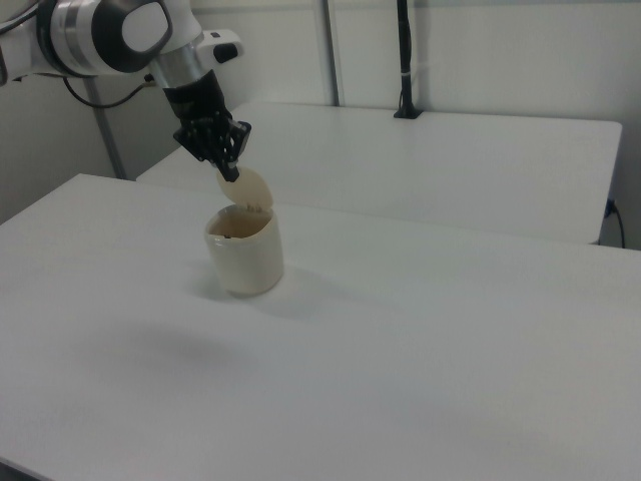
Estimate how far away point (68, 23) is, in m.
0.70
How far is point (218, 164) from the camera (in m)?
0.94
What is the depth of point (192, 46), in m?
0.80
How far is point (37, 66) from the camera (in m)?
0.75
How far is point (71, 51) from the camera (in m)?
0.72
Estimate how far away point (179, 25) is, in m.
0.78
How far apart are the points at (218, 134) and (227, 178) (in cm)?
8.6
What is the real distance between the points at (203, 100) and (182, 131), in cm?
10.1
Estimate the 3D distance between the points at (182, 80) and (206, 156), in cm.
15.1
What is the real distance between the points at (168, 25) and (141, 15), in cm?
4.3
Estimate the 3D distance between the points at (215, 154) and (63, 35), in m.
0.28
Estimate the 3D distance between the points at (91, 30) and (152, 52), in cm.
7.5
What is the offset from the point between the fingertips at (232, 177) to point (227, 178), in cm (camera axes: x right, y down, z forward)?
-0.7, 0.2, -0.7
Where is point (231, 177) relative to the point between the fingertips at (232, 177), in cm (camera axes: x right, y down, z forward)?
0.1, 0.2, -1.6
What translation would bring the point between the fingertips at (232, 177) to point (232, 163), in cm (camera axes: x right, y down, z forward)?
0.4, -1.9, -2.9
